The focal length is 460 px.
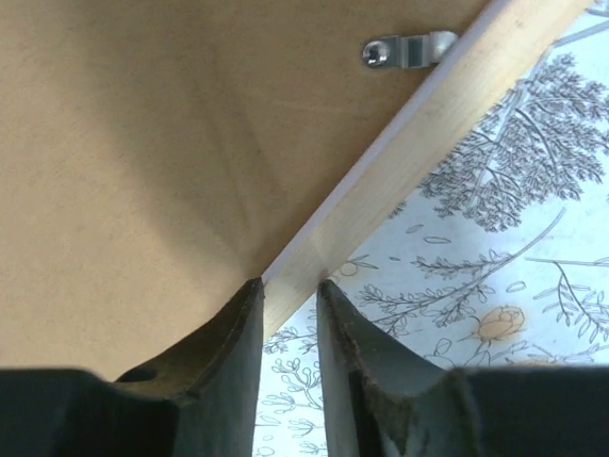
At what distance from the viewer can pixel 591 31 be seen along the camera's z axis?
0.397 feet

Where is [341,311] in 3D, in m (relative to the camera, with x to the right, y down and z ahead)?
(0.009, 0.020, 0.109)

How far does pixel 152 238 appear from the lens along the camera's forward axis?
154 mm

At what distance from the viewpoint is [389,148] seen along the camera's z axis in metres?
0.135

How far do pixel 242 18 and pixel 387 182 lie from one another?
6.3 centimetres

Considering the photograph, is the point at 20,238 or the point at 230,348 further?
the point at 20,238

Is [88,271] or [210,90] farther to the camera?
[88,271]

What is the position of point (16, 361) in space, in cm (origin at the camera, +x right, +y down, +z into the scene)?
(-12.5, 5.8, 19.4)

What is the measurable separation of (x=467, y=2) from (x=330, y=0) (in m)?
0.033

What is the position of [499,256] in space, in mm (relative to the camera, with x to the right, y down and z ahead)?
(69, 10, 165)

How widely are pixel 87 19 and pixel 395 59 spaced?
7.8 cm

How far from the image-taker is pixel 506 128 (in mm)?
137

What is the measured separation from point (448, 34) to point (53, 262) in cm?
14.6

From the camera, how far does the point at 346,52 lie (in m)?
0.119

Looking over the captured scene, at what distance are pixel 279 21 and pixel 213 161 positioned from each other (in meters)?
0.044

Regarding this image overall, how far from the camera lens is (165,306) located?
6.85 inches

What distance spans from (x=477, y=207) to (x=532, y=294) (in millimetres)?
49

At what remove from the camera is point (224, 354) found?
8.4cm

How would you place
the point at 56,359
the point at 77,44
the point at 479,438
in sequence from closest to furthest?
1. the point at 479,438
2. the point at 77,44
3. the point at 56,359

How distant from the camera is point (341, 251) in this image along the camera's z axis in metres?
0.161

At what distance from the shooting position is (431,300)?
17.9 cm

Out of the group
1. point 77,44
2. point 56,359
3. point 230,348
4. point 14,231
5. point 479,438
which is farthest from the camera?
point 56,359
